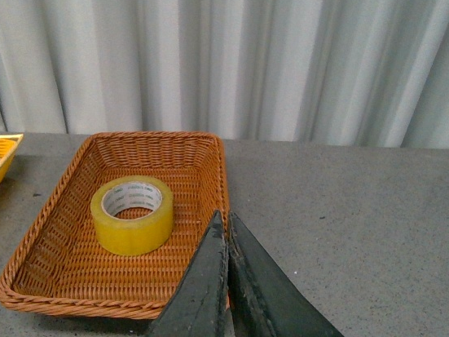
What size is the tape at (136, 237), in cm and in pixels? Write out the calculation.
Physical size ~ 10.3 cm
Edges: (93, 217), (173, 213)
Size in pixels = sqrt((173 - 93)**2 + (217 - 213)**2) = 80 px
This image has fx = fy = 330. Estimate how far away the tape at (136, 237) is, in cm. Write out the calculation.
Depth = focal length * physical size / size in pixels = 330 * 10.3 / 80 = 42.5 cm
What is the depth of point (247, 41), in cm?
62.7
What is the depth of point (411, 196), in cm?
54.7
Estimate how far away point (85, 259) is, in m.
0.417
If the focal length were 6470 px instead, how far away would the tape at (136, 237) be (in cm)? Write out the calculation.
Depth = focal length * physical size / size in pixels = 6470 * 10.3 / 80 = 833.0 cm
